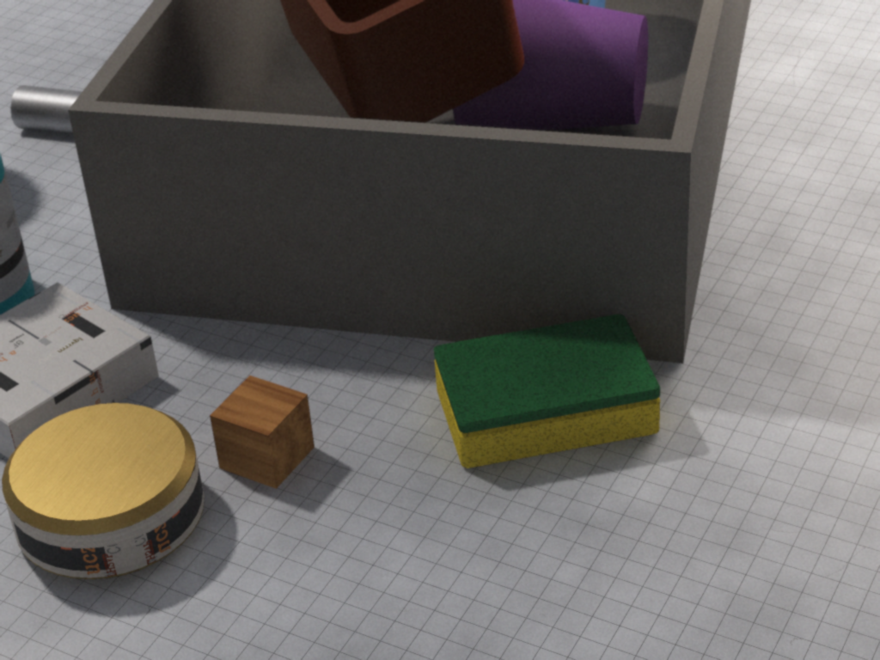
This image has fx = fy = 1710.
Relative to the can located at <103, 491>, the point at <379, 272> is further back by 11.1 centimeters.
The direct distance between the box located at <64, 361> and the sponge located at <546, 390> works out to 23.3 centimeters.
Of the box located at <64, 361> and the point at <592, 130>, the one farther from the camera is the point at <592, 130>.
